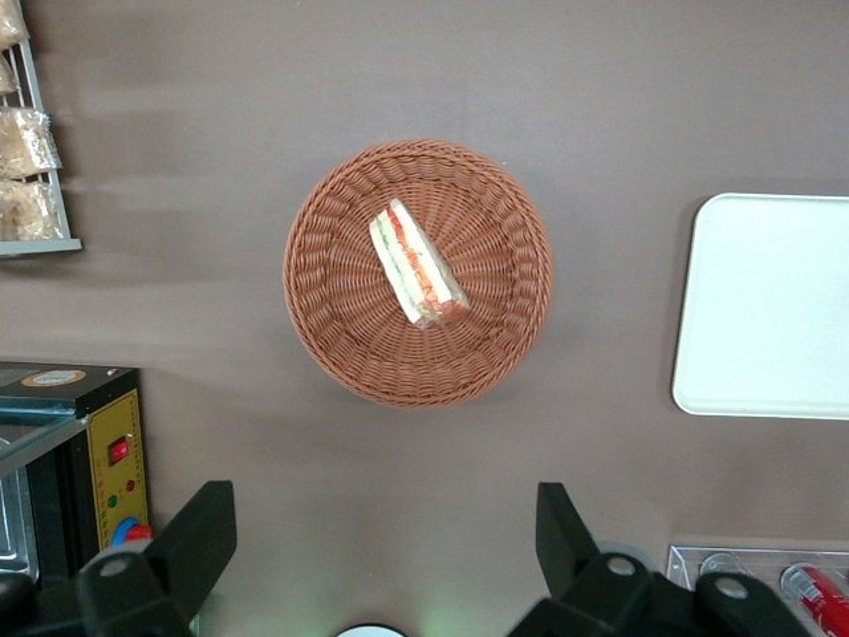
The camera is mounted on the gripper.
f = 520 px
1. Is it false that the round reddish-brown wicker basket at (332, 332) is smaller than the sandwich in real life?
yes
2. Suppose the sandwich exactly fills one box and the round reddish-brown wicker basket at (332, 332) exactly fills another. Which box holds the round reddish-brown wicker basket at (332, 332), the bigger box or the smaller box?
the bigger box
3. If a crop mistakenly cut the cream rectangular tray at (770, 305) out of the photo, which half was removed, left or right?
right
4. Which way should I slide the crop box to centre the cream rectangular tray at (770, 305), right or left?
right
